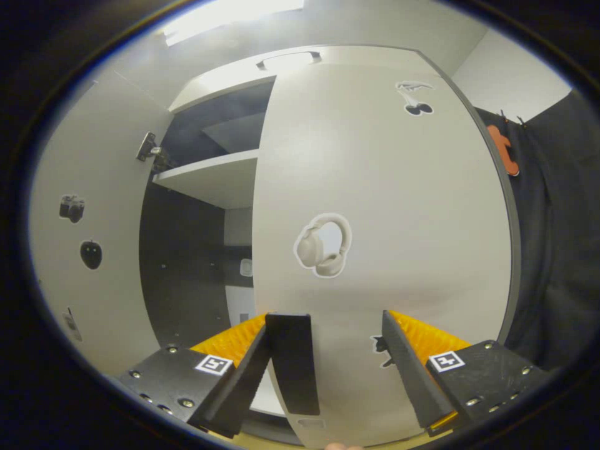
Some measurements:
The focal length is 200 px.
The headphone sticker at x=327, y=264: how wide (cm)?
In reality, the headphone sticker at x=327, y=264 is 4.2 cm wide.

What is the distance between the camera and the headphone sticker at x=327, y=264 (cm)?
The estimated depth of the headphone sticker at x=327, y=264 from the camera is 15.4 cm.

